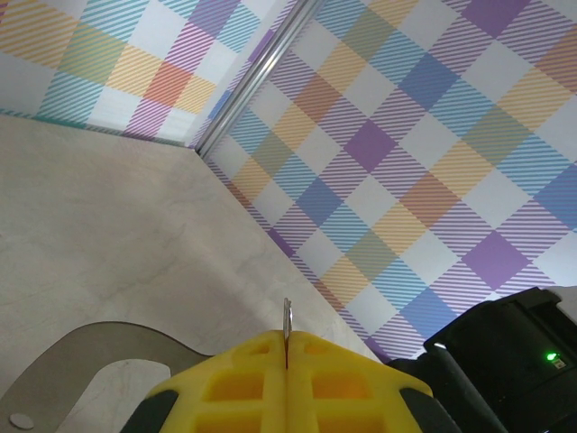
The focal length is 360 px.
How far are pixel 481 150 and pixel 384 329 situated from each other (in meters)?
0.436

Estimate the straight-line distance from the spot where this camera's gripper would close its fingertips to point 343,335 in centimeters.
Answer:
65.3

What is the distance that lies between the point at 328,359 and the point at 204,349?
40.6 cm

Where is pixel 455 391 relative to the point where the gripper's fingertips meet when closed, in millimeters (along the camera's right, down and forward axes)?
(97, 64, 107)

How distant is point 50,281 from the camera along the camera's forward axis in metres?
0.371

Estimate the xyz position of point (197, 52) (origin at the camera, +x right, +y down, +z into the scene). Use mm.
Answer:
(-179, -345, 736)

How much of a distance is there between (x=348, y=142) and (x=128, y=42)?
0.489 metres

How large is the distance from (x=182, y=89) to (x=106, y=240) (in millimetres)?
443

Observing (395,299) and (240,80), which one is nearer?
(395,299)

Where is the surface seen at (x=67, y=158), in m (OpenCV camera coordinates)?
(-0.335, -0.092, 0.544)

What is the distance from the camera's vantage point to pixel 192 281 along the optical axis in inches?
20.66

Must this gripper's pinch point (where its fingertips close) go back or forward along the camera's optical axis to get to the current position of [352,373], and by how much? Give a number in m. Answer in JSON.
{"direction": "back", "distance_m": 0.021}

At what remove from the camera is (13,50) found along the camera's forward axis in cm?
50.0

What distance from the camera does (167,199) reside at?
647 mm

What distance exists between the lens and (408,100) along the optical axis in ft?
2.499

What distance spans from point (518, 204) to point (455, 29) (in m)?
0.374

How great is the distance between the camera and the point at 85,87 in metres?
0.615

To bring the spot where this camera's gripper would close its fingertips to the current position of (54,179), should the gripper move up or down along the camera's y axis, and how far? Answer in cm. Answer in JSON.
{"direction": "up", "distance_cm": 8.8}

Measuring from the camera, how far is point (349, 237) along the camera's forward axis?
2.729ft

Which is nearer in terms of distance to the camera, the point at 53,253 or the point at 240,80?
the point at 53,253

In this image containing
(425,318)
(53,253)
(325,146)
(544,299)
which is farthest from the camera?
(325,146)

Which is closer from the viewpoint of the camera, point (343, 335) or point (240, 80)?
point (343, 335)

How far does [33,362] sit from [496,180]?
2.549ft

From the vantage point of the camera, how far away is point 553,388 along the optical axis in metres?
0.194

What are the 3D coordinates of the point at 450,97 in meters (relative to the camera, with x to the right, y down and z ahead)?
(0.345, -0.247, 0.726)

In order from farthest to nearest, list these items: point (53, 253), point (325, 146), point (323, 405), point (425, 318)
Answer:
1. point (325, 146)
2. point (425, 318)
3. point (53, 253)
4. point (323, 405)

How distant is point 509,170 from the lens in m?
0.687
